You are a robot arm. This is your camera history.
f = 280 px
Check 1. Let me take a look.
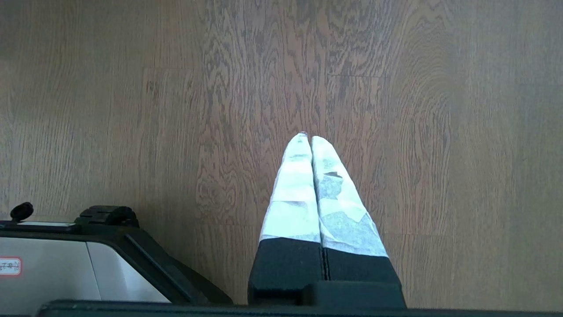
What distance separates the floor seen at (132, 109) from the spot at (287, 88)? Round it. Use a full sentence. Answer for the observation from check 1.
The segment joining the floor seen at (132, 109) and the spot at (287, 88) has a length of 13 inches.

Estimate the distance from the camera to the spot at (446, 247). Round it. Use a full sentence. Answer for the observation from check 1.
The distance between the lens and the spot at (446, 247) is 23 inches.

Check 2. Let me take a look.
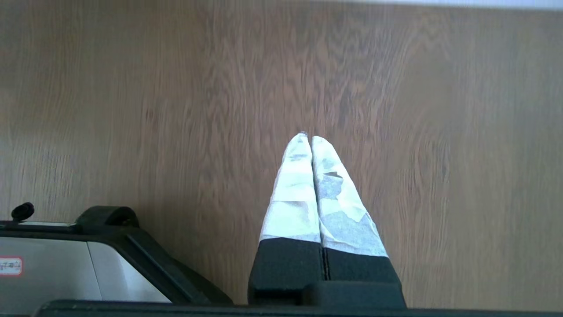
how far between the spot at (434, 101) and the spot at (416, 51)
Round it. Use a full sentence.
The estimated distance from the spot at (416, 51) to the spot at (434, 101) is 4 inches.

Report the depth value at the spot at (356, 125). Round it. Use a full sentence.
Looking through the camera, the spot at (356, 125) is about 23 inches away.

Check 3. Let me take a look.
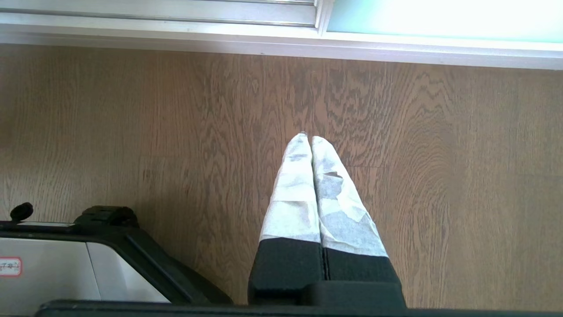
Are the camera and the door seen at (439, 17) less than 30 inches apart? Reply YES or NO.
YES

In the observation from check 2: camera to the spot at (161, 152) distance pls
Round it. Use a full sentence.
By my estimate, the spot at (161, 152) is 23 inches from the camera.

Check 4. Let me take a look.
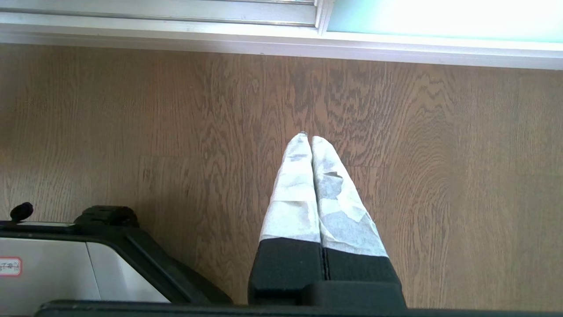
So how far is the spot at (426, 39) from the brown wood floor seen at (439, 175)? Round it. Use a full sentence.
The distance separating the spot at (426, 39) and the brown wood floor seen at (439, 175) is roughly 10 inches.

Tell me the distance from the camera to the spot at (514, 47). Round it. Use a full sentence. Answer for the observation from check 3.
By my estimate, the spot at (514, 47) is 20 inches from the camera.

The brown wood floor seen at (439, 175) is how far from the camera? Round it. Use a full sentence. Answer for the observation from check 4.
The brown wood floor seen at (439, 175) lies at roughly 22 inches from the camera.

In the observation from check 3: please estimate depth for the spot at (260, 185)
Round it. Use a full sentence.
The spot at (260, 185) lies at roughly 23 inches from the camera.

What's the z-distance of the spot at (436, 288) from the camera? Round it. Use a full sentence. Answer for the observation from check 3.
From where the picture was taken, the spot at (436, 288) is about 23 inches away.

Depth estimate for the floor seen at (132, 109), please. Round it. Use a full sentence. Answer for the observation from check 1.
The picture puts the floor seen at (132, 109) at a depth of 23 inches.

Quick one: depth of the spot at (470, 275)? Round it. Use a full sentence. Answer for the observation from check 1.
Seen from the camera, the spot at (470, 275) lies at a depth of 23 inches.

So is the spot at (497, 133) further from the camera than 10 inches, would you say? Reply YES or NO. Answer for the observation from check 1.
YES

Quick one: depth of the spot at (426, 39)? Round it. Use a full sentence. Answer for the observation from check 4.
The spot at (426, 39) sits 20 inches from the camera.

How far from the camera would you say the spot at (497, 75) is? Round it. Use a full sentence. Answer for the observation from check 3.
The spot at (497, 75) sits 22 inches from the camera.

